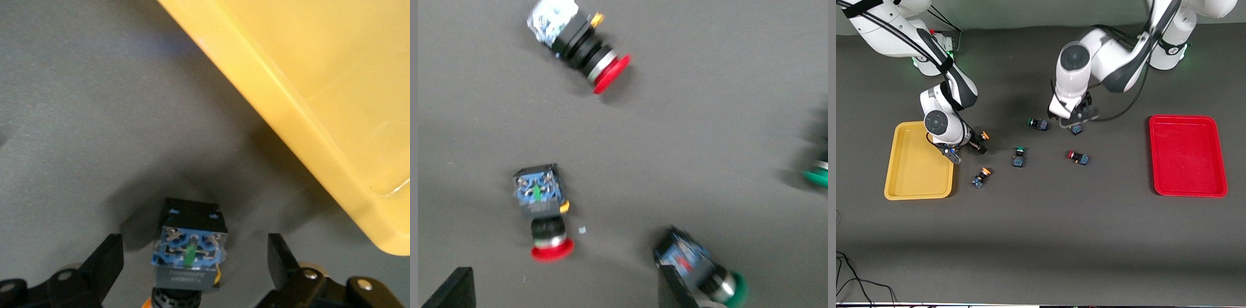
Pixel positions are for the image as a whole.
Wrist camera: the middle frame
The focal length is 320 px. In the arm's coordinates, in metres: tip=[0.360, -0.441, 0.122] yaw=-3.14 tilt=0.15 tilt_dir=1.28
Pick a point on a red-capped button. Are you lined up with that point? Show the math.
Red-capped button: pixel (542, 212)
Spot straight below the gripper: (582, 202)
Error right in the image ≈ -0.031 m
Error up in the image ≈ 0.003 m
Image right, in the arm's axes = (cos(yaw), sin(yaw)) = (cos(-3.14), sin(-3.14)) = (-1.000, -0.002)
Image up, in the arm's axes = (-sin(yaw), cos(yaw)) = (0.002, -1.000)
Move = error right × image right + error up × image up = -0.031 × (-1.000, -0.002) + 0.003 × (0.002, -1.000) = (0.031, -0.003) m
Target = tip + move = (0.360, -0.441) + (0.031, -0.003) = (0.391, -0.444) m
Distance to move = √(0.031² + (-0.003)²) = 0.031 m
Lined up (within 0.02 m)? 0.031 ≥ 0.02, so no
